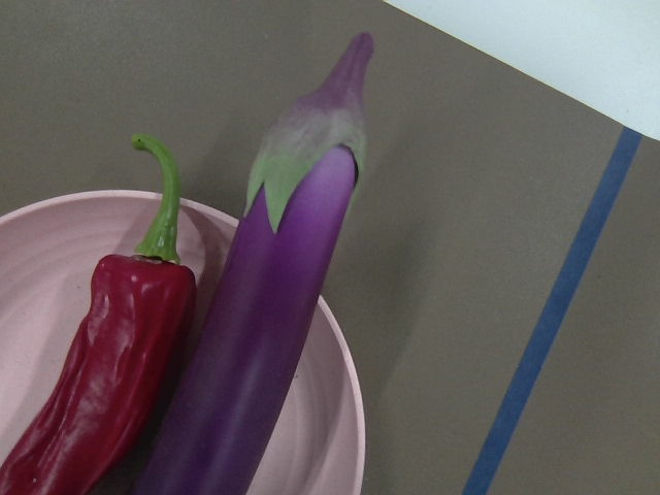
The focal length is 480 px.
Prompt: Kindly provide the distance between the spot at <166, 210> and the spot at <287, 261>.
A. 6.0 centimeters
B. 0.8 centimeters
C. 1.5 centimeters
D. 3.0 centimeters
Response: A

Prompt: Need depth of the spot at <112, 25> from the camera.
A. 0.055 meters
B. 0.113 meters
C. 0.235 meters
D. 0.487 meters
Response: C

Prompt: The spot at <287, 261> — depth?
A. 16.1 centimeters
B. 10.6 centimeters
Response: A

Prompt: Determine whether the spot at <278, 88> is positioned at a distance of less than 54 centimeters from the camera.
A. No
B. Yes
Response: B

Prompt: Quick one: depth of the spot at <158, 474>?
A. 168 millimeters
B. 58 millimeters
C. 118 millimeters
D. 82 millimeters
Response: A

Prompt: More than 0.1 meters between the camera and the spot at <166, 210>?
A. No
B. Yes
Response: B

